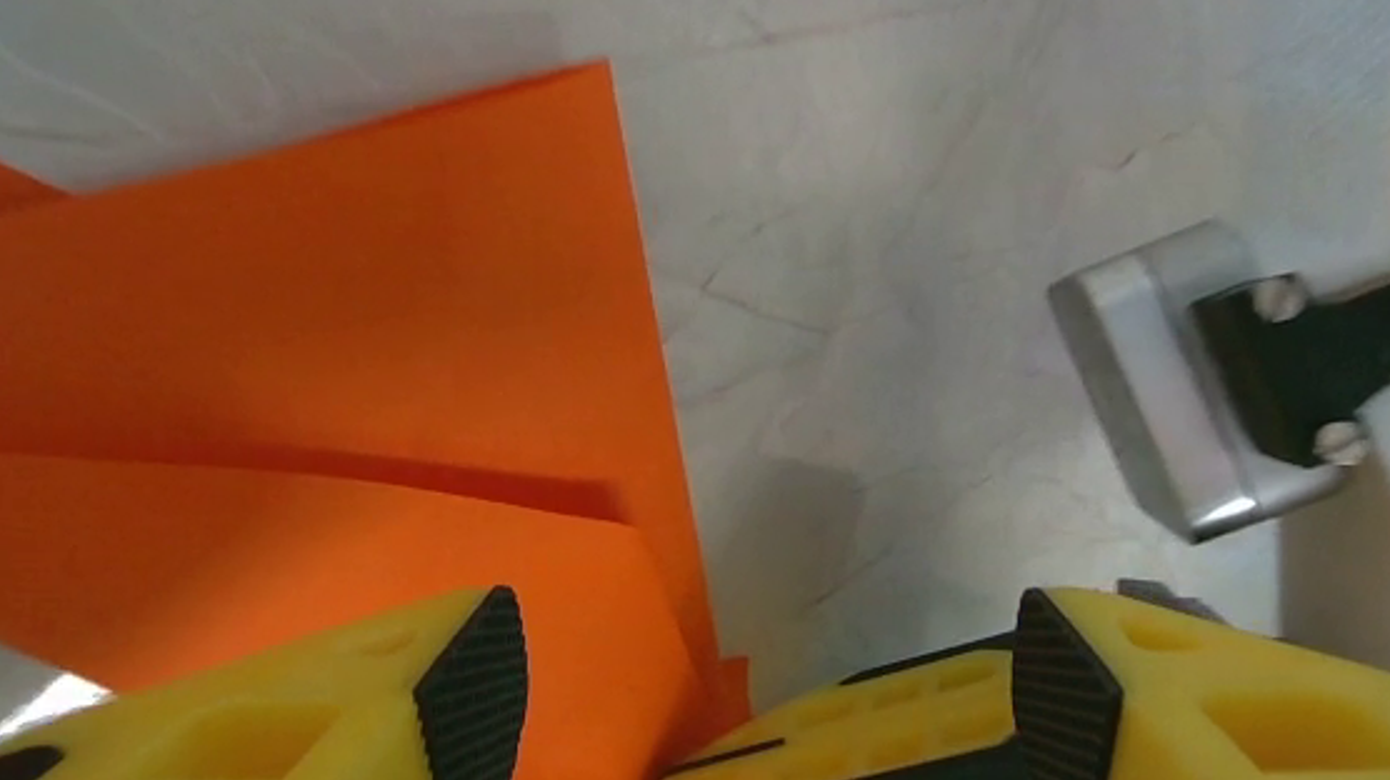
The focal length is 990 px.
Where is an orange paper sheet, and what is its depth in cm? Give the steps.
Position in the image: (403, 301)
Edge pixels: (105, 459), (662, 367)
Size in the image = √((662 − 105)² + (459 − 367)²) = 565 px
True size ≈ 6.9 cm
Depth = focal length × true size / size in the image = 990 × 6.9 / 565 = 12.1 cm
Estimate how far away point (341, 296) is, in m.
0.11
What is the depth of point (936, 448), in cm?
19.8
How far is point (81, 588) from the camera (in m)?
0.10
